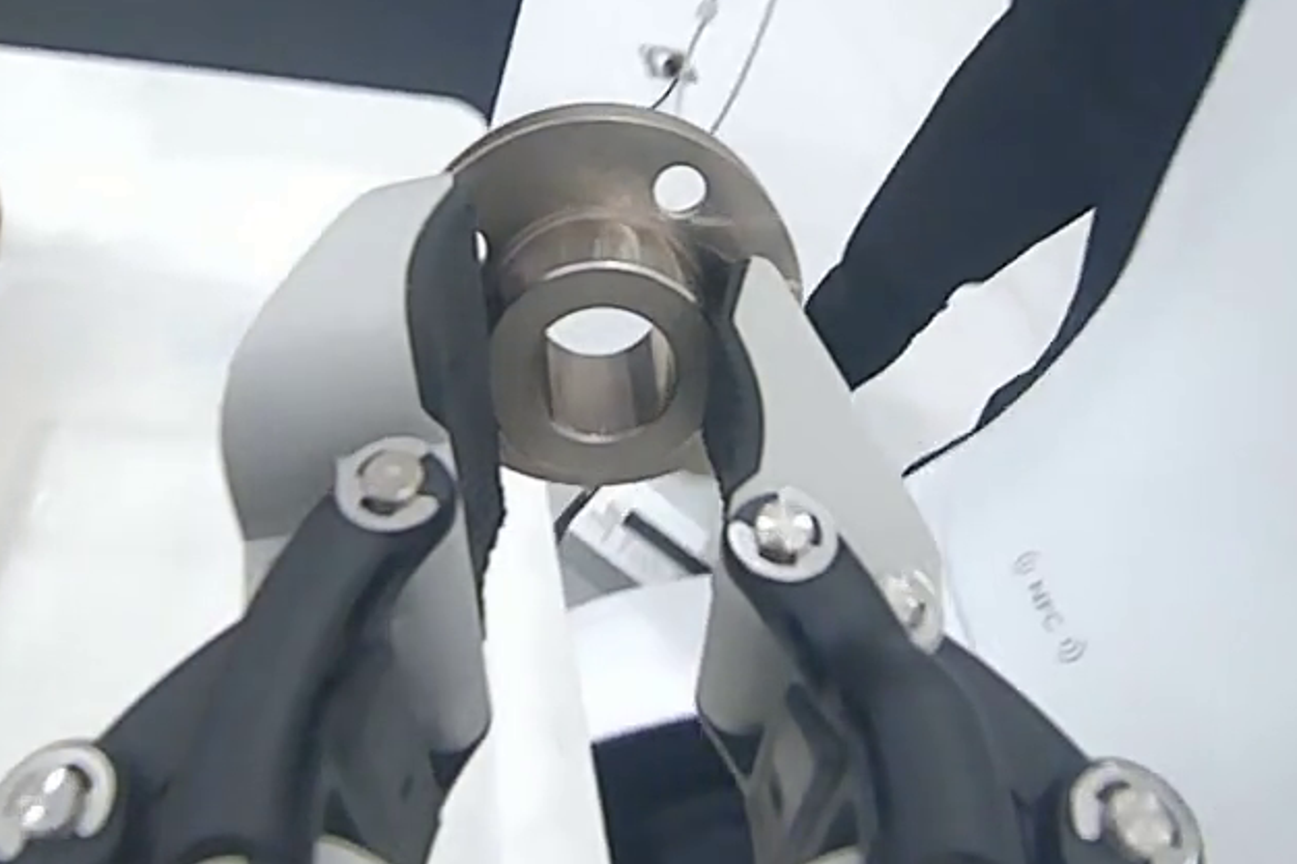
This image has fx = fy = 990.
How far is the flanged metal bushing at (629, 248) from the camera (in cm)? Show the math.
True size ≈ 5.1 cm
Edge pixels: (604, 105), (668, 470)
Size in pixels = sqrt((668 - 604)^2 + (470 - 105)^2) = 371 px
Distance from the camera = focal length * true size / size in pixels = 990 * 5.1 / 371 = 13.6 cm
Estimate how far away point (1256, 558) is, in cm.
26.8
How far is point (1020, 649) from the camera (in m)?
0.34
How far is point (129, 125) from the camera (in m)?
0.59
